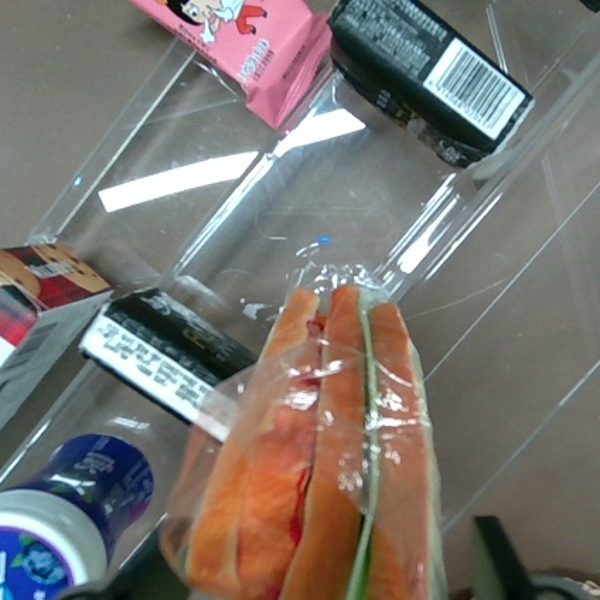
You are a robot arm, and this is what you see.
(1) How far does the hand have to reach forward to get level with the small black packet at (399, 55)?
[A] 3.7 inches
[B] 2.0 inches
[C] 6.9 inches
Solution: B
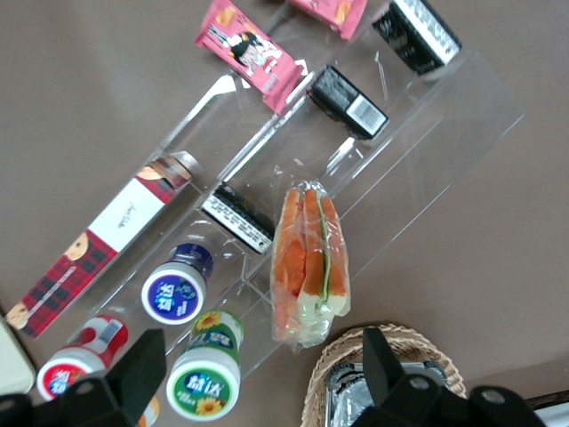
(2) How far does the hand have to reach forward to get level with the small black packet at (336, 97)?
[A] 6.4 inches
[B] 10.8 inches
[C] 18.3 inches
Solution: A
